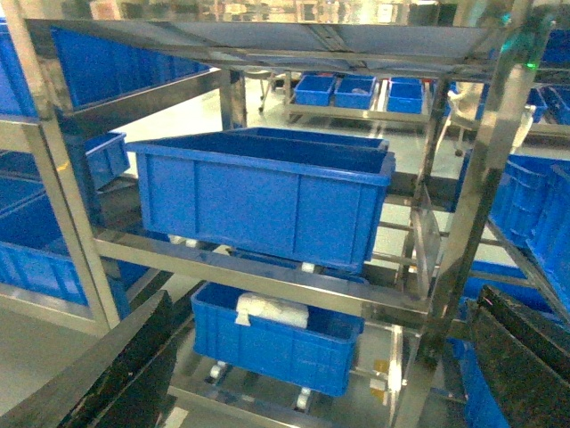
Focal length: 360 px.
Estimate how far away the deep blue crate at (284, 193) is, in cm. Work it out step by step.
Actual span: about 44.8 cm
Edge pixels: (137, 163), (379, 213)
Span in the image = sqrt((379 - 137)^2 + (213 - 163)^2) = 247 px
Depth = focal length * actual span / span in the image = 360 * 44.8 / 247 = 65.3 cm
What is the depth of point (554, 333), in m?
0.08
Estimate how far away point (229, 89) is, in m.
1.24
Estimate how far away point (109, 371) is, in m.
0.07
